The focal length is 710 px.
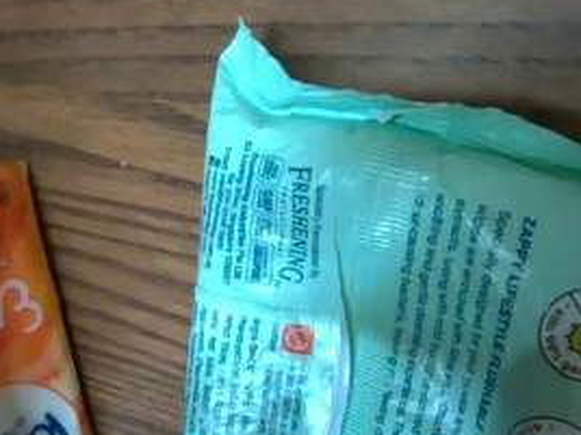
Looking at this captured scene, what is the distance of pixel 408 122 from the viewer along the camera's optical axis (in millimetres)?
108

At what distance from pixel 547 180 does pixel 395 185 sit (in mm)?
21

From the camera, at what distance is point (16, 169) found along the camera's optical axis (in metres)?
0.160

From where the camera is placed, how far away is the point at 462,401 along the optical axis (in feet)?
0.354

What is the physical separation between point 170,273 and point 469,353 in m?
0.072

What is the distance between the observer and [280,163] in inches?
4.42

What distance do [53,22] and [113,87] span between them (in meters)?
0.022

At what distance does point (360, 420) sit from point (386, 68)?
0.205ft

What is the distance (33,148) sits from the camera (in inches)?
6.41

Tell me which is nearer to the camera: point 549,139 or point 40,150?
point 549,139

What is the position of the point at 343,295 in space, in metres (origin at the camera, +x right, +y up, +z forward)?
(0.008, -0.012, 0.112)

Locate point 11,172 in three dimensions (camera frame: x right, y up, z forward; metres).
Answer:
(-0.064, 0.010, 0.158)

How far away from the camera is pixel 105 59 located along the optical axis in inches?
5.98

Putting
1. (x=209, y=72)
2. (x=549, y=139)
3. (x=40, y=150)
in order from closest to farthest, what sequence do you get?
(x=549, y=139)
(x=209, y=72)
(x=40, y=150)

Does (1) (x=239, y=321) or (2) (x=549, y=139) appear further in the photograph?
(1) (x=239, y=321)

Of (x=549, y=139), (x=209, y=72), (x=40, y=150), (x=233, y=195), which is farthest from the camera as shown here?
(x=40, y=150)

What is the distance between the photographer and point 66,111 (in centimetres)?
15.8

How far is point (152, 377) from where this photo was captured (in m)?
0.159

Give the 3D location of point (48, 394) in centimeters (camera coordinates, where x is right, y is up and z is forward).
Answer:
(-5.5, -4.0, 15.7)

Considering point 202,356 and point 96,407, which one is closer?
point 202,356

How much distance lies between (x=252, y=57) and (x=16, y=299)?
3.07 inches

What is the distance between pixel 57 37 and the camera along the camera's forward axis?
156 mm
